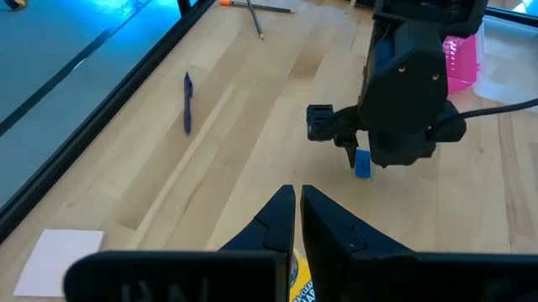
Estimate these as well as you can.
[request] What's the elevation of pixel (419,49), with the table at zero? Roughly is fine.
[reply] Approximately 24 cm.
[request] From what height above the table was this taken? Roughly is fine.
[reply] Approximately 36 cm.
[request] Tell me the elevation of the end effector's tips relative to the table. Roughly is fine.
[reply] Approximately 26 cm.
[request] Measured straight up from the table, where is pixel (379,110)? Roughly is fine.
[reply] Approximately 19 cm.
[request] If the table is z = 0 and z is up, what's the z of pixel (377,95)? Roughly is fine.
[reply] Approximately 20 cm.
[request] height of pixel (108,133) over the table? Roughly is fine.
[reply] Approximately 0 cm.
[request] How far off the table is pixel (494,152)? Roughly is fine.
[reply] Approximately 0 cm.
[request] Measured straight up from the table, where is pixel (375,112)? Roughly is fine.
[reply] Approximately 18 cm.
